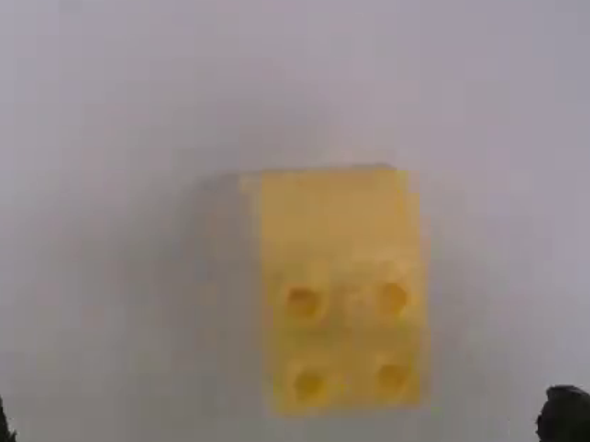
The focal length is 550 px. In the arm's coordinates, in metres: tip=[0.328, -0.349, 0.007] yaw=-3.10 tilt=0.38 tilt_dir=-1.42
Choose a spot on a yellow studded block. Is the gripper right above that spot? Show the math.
Yellow studded block: at (342, 299)
Going straight down, the gripper lands at: (279, 386)
Error right in the picture ≈ 0.012 m
Error up in the picture ≈ 0.018 m
Picture right, in the arm's axes = (cos(yaw), sin(yaw)) = (cos(-3.10), sin(-3.10)) = (-0.999, -0.042)
Picture up, in the arm's axes = (-sin(yaw), cos(yaw)) = (0.042, -0.999)
Move = error right · picture right + error up · picture up = 0.012 · (-0.999, -0.042) + 0.018 · (0.042, -0.999) = (-0.011, -0.018) m
Target = tip + move = (0.328, -0.349) + (-0.011, -0.018) = (0.317, -0.367) m
Distance to move = √((-0.011)² + (-0.018)²) = 0.021 m
Lined up (within 0.02 m)? 0.021 ≥ 0.02, so no
